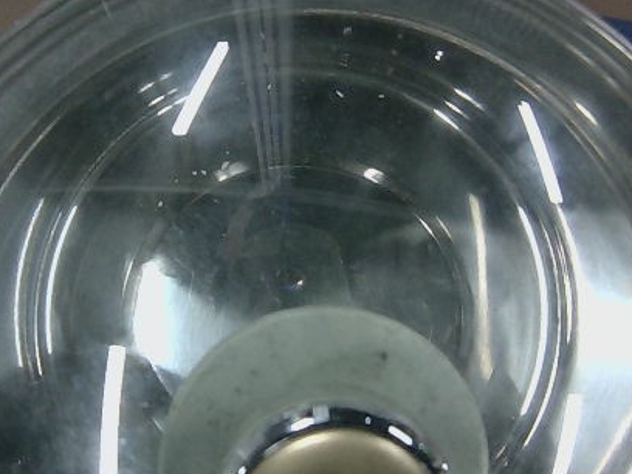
What's the depth of pixel column 474, row 319 in this frame?
Answer: 0.28m
What's the depth of pixel column 617, row 44 in this frame?
Answer: 0.18m
What's the depth of pixel column 532, row 104 in this frame?
Answer: 0.21m
